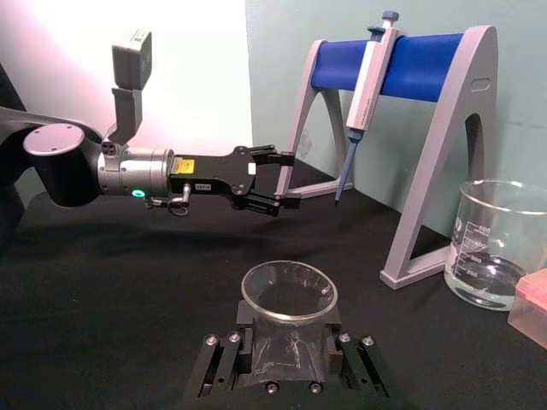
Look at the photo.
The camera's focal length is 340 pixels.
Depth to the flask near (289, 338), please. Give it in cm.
Depth: 13.9 centimetres.

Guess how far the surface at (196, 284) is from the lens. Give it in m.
0.401 metres or so.

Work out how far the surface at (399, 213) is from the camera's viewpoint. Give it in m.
I'd say 0.569 metres.

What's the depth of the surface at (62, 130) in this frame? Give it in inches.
Somewhere near 14.4 inches.

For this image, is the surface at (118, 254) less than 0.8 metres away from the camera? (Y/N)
Y

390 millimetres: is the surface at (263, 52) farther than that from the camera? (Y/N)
Y

